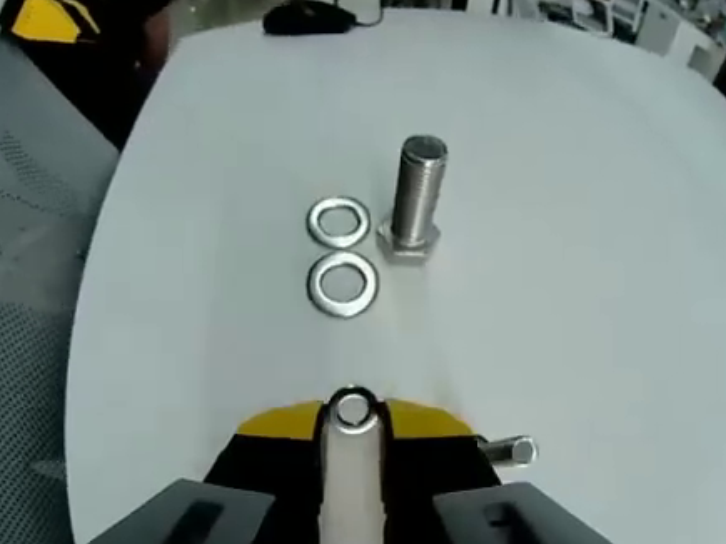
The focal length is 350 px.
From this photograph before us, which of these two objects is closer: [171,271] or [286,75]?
[171,271]

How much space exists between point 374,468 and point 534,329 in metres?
0.104

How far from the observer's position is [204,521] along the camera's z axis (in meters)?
0.047

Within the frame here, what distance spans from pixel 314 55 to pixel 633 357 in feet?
1.220

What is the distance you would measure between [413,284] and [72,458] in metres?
0.208

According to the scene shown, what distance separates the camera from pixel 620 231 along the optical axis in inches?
8.00

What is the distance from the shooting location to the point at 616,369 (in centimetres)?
15.4

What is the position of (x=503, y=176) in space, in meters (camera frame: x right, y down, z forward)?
(0.097, -0.064, 0.223)

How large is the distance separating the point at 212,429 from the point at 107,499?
0.245ft

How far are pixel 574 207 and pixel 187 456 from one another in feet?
0.889

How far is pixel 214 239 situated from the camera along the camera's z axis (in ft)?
0.625

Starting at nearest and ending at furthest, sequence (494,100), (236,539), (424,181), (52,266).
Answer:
(236,539) < (424,181) < (52,266) < (494,100)

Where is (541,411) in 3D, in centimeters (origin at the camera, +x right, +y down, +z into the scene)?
(8.6, 6.8, 14.6)

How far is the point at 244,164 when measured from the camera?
0.222 m

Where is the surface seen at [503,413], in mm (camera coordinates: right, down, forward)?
(65, 66, 146)

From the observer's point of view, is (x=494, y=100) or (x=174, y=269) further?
(x=494, y=100)

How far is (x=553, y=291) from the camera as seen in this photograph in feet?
0.585

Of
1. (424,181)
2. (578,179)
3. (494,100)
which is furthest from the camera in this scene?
(494,100)

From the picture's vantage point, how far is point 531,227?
0.659ft

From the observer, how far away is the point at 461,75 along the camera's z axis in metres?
0.294

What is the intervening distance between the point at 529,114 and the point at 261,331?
0.913 ft

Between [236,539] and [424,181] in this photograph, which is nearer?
[236,539]

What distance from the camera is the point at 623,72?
0.366 metres
